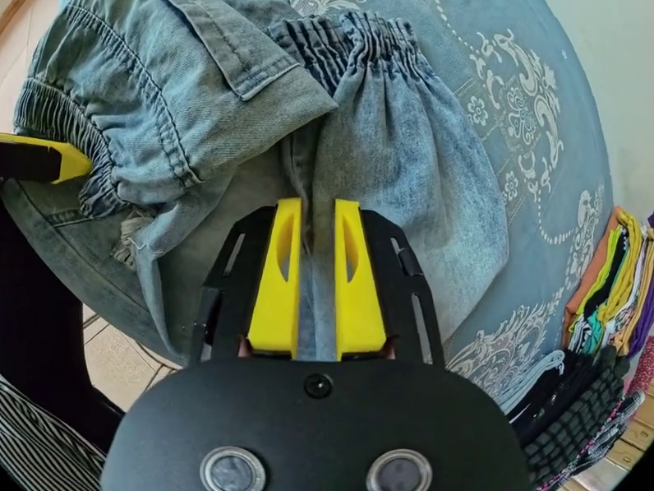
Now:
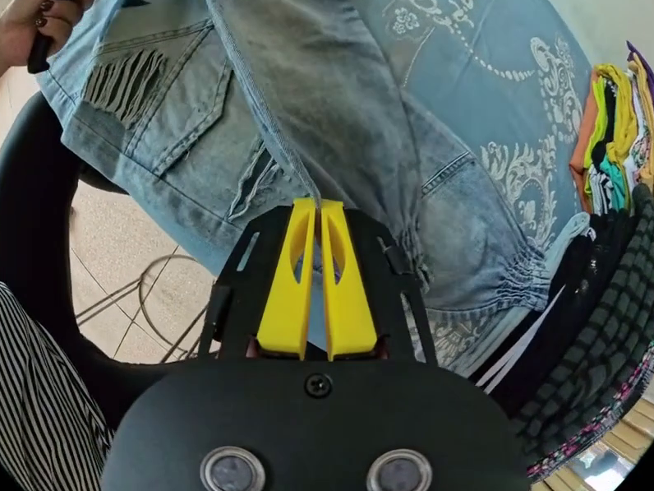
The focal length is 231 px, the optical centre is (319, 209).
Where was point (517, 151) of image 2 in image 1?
[534, 309]
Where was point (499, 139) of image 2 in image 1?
[527, 302]
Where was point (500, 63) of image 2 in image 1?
[554, 228]
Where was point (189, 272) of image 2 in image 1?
hidden
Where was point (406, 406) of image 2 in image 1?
on the gripper
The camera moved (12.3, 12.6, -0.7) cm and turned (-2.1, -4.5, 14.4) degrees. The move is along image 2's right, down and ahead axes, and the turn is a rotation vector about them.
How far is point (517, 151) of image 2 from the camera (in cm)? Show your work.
Same point in image 1: (534, 309)
Lens distortion: too large to triangulate
Depth by eye ≈ 22.2 cm
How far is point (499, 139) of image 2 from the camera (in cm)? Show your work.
Same point in image 1: (527, 302)
Lens distortion: too large to triangulate
Depth by eye ≈ 21.8 cm
